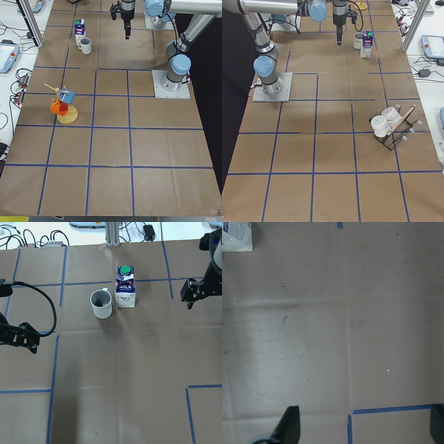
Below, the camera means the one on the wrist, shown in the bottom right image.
how much to nudge the hand left or right for the milk at column 225, row 233
Something like 18.8 cm to the left.
In the picture from the camera on the wrist, what's the up/down difference between the milk at column 225, row 233 and the gripper's direction line?
Nudge it 18.4 cm up.
How far does the arm still need to advance before the fingertips are even with the milk at column 225, row 233?
About 16.1 cm, forward only.
